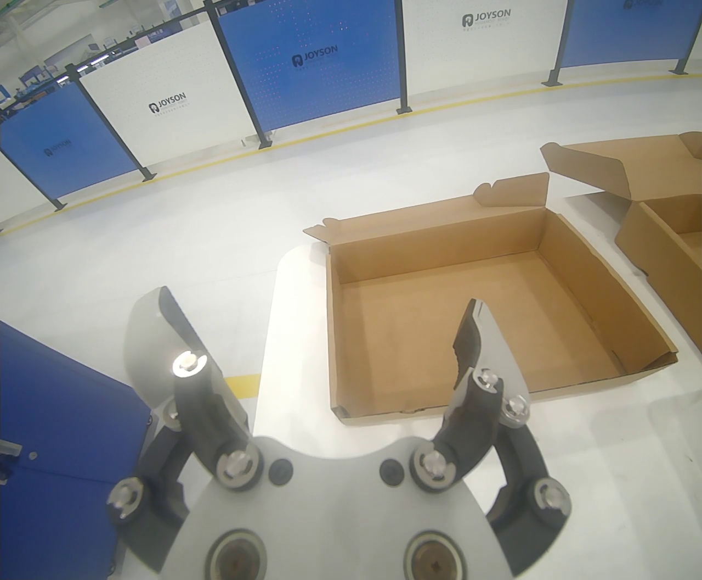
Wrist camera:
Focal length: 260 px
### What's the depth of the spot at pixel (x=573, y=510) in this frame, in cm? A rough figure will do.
20 centimeters.

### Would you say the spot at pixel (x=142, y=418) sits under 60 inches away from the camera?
Yes.

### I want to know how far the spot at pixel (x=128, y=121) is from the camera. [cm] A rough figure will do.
259 centimeters.

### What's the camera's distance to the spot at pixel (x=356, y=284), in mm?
412 millimeters.

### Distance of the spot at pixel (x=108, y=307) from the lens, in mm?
1667 millimeters.

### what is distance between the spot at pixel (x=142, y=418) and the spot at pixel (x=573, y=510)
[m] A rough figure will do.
1.37 meters.

